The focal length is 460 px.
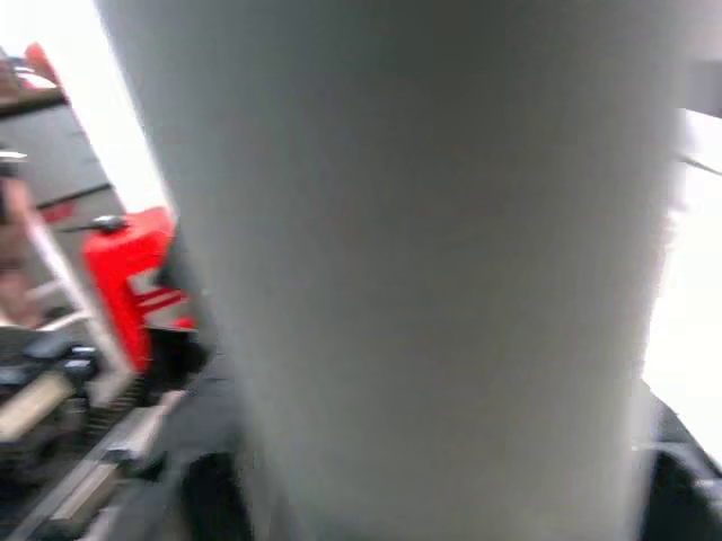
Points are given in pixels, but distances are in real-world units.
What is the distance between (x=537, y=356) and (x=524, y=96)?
29mm

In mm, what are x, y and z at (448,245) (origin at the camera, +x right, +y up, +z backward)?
(9, 2, -48)

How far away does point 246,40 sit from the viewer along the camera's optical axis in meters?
0.04

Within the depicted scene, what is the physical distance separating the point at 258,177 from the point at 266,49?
13mm

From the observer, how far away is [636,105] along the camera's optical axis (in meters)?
0.05

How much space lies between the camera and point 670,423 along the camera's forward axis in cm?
6.5

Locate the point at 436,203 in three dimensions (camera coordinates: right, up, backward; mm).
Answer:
(8, 6, -46)

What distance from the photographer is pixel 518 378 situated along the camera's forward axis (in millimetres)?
54

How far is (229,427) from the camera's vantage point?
0.07m

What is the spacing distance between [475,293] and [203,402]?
44mm

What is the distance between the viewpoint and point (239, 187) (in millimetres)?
51

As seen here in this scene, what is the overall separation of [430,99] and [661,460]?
0.06 m

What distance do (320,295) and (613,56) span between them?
0.04 m

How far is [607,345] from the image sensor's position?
0.181 ft

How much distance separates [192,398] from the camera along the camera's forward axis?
0.07m

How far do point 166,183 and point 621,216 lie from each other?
2.13 inches

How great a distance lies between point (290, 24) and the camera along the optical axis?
4.2 centimetres

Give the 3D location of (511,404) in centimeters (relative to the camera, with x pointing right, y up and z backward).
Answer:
(1.9, -1.7, -5.6)
